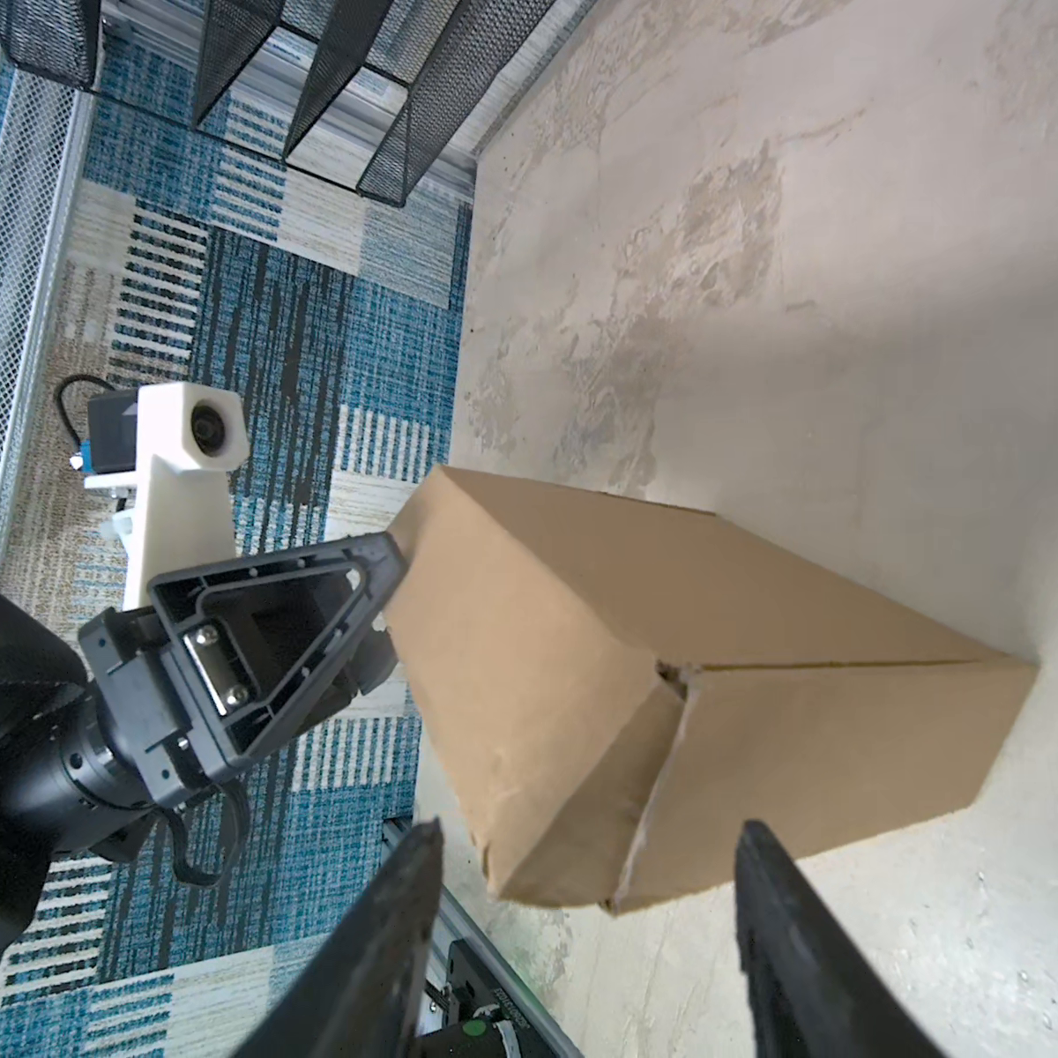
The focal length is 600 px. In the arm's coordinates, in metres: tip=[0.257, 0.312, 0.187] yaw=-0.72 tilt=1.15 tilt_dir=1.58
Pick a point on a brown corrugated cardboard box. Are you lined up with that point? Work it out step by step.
Brown corrugated cardboard box: pixel (662, 685)
Where the gripper would land, going straight down: (1032, 781)
Gap right in the picture ≈ 0.004 m
Gap up in the picture ≈ 0.025 m
Picture right, in the arm's axes = (cos(yaw), sin(yaw)) = (cos(-0.72), sin(-0.72)) = (0.752, -0.659)
Picture up, in the arm's axes = (-sin(yaw), cos(yaw)) = (0.659, 0.752)
Move = gap right · picture right + gap up · picture up = 0.004 · (0.752, -0.659) + 0.025 · (0.659, 0.752) = (0.019, 0.016) m
Target = tip + move = (0.257, 0.312) + (0.019, 0.016) = (0.276, 0.328) m
Distance to move = √(0.019² + 0.016²) = 0.025 m
Lined up (within 0.02 m)? 0.025 ≥ 0.02, so no
